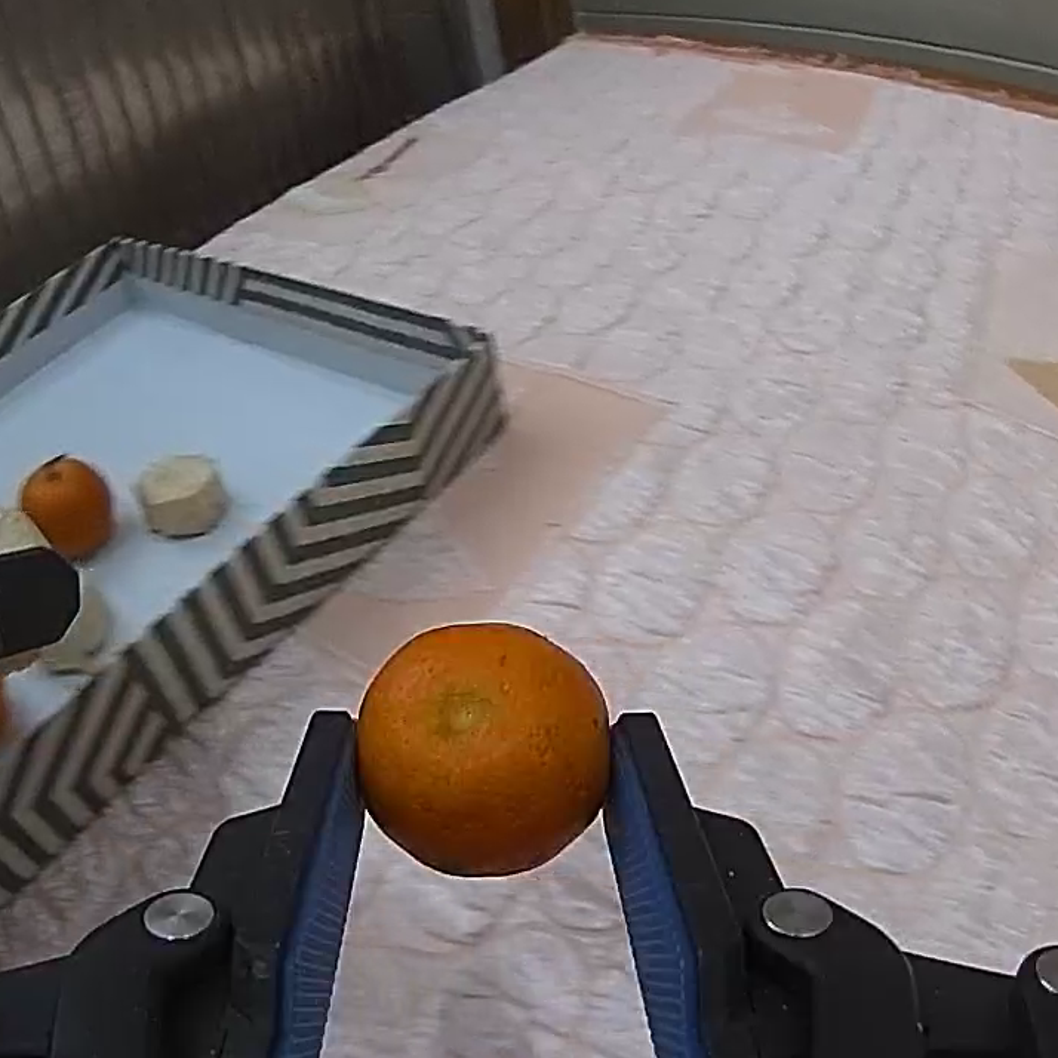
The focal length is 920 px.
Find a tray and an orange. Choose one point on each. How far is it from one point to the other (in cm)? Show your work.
Tray: at (313, 549), depth: about 24.3 cm
Orange: at (483, 749), depth: about 10.6 cm
Difference across the image: about 4.6 cm
Depth difference = 24.3 - 10.6 = 13.7 cm
Total distance = sqrt(difference across the image^2 + depth difference^2) = sqrt(4.6^2 + 13.7^2) = 14.5 cm
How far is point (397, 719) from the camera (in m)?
0.112
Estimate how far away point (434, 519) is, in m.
0.274
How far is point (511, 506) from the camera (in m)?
0.273
